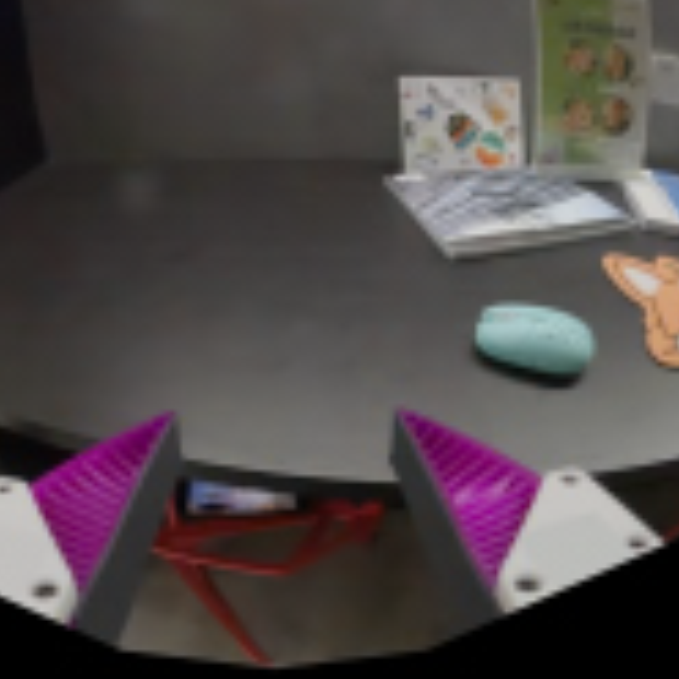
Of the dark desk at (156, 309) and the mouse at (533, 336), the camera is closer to the mouse.
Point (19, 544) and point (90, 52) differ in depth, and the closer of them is point (19, 544).
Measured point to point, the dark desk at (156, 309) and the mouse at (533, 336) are 0.337 m apart.
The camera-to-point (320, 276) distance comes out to 0.484 m.
